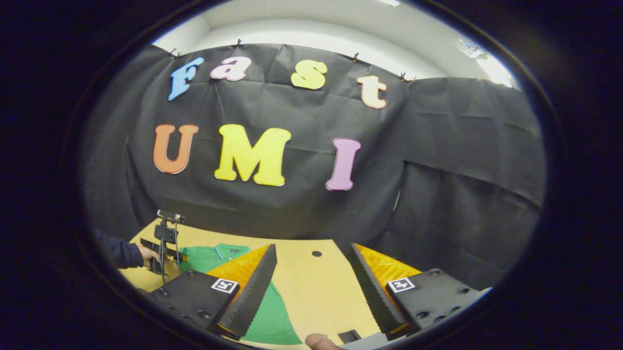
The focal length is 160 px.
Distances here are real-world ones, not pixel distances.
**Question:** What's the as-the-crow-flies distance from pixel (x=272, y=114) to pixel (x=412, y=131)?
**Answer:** 835 millimetres

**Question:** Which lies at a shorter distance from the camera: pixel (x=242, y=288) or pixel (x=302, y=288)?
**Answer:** pixel (x=242, y=288)

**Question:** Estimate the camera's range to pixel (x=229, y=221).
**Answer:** 728 millimetres

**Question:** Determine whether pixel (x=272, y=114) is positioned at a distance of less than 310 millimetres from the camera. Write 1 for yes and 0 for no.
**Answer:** 0

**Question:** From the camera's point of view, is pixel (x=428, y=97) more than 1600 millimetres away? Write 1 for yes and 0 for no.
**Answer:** 0

